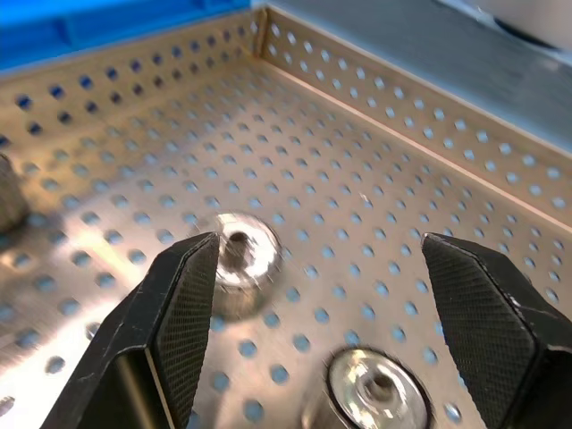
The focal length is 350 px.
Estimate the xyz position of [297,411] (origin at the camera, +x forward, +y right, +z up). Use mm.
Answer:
(121, 5, -68)

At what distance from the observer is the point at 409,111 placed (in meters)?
0.243

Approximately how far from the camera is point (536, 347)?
58mm

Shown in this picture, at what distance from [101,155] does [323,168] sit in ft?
0.402

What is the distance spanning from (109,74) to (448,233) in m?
0.203

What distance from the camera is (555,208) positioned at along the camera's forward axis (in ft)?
0.734

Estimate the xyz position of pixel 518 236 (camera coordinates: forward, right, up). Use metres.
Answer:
(0.209, 0.141, -0.013)

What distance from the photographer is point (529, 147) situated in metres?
0.218

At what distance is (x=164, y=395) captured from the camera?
0.201 ft

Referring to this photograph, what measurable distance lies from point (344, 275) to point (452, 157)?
0.135 m

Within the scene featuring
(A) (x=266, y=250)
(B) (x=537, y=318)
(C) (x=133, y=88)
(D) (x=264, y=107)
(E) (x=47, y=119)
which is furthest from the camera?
(D) (x=264, y=107)

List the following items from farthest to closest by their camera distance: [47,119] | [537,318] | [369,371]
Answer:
[47,119], [369,371], [537,318]

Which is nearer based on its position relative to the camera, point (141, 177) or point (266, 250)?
point (266, 250)

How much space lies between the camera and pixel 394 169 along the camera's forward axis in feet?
0.742

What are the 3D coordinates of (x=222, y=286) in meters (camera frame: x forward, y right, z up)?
(0.125, -0.021, -0.025)

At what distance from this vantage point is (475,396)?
0.074m

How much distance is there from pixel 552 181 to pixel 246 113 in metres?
0.199

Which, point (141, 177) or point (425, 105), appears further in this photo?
point (425, 105)

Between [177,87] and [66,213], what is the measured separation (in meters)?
0.114

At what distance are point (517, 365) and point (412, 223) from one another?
140 mm

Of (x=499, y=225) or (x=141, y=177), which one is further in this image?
(x=499, y=225)

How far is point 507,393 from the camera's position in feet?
0.210

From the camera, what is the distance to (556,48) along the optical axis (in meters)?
0.420
